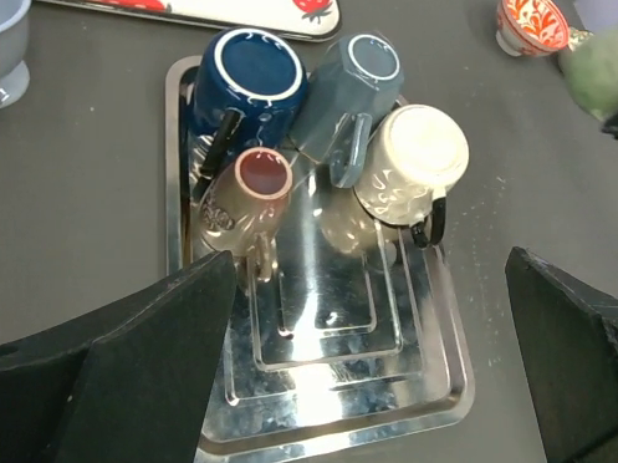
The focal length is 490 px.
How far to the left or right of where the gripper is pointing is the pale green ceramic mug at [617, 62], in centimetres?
23.9 cm right.
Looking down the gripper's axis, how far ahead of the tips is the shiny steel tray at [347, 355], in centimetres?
Approx. 8.0 cm.
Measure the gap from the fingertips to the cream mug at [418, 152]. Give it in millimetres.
The fingertips are 274 mm from the cream mug at [418, 152].
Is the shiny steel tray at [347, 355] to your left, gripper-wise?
Yes
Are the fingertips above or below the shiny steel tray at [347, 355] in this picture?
The fingertips appear above the shiny steel tray at [347, 355] in the picture.
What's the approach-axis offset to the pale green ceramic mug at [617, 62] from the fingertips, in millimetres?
322 mm ahead.
